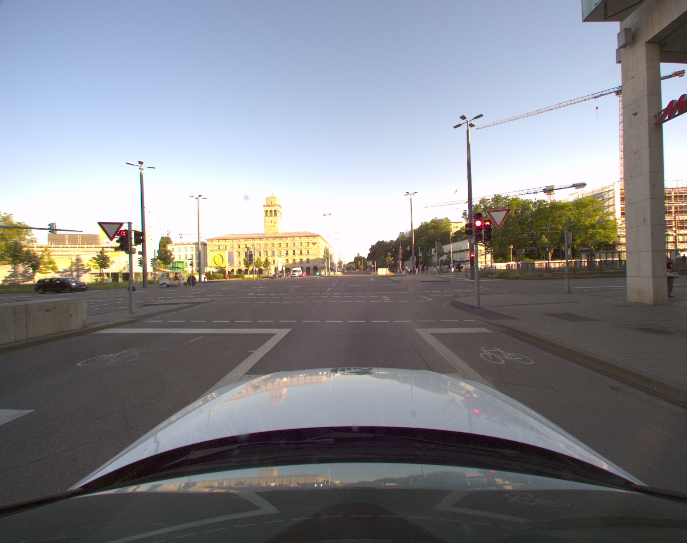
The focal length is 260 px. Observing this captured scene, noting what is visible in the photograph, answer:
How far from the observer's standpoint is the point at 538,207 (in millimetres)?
70498

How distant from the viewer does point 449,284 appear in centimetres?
2033

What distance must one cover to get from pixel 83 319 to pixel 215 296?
31.6 feet

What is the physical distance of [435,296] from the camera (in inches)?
556

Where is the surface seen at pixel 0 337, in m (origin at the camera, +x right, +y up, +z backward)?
(-6.87, -1.31, -5.07)

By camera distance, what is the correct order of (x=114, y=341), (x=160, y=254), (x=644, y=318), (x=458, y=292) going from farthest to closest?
1. (x=160, y=254)
2. (x=458, y=292)
3. (x=644, y=318)
4. (x=114, y=341)

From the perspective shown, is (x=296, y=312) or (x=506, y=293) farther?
(x=506, y=293)

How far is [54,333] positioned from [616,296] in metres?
19.3

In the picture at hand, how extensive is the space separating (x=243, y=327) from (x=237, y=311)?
10.7 ft

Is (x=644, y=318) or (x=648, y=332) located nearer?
(x=648, y=332)

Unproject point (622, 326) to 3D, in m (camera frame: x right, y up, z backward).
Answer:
(6.83, -1.39, -6.41)

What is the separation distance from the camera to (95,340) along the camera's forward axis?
230 inches

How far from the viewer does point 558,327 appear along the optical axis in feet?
20.4

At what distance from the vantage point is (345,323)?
24.2 ft

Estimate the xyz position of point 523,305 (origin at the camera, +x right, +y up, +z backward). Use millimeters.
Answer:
(6697, -1351, -9828)

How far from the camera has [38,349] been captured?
516 centimetres

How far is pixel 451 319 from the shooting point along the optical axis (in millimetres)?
7883

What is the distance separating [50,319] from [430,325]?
919cm

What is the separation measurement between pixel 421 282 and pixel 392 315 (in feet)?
51.7

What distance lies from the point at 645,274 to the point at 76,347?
16789 mm

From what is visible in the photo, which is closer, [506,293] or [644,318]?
[644,318]

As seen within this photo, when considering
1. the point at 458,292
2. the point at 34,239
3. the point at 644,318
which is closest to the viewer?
the point at 644,318

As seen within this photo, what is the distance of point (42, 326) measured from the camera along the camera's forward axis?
19.0 ft
